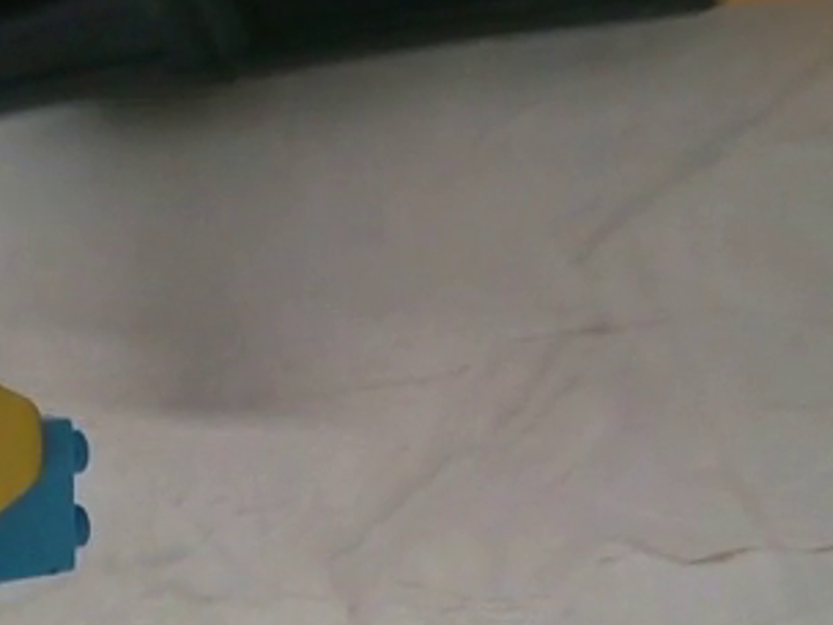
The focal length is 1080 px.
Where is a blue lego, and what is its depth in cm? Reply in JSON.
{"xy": [39, 538], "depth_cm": 22.8}
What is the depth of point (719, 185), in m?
0.220
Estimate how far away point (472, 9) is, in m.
0.220
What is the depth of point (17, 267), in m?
0.359
